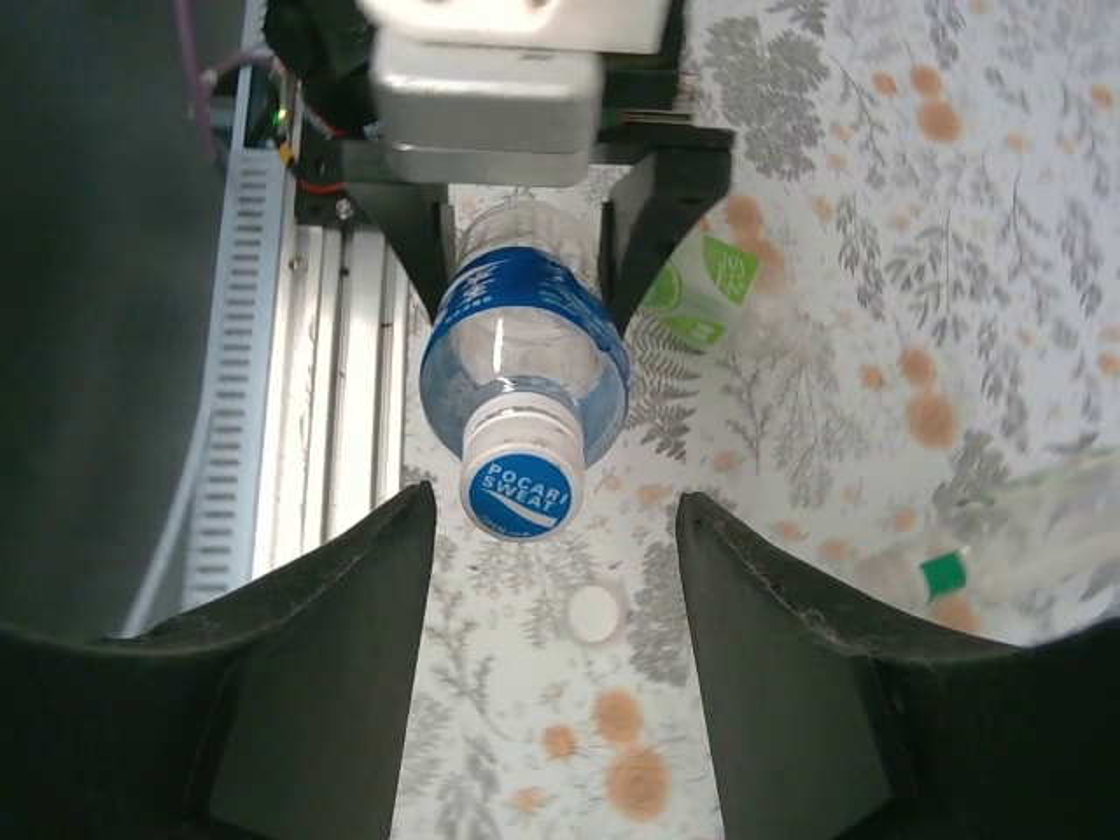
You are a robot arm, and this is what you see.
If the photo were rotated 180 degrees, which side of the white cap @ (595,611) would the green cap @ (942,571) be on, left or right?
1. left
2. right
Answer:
1
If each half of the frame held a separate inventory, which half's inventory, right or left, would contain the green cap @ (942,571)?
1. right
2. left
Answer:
1
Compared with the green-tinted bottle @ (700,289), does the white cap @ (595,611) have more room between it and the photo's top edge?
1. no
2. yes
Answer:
2
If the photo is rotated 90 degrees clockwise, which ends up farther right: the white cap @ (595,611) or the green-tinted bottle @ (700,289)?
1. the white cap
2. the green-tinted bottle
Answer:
2
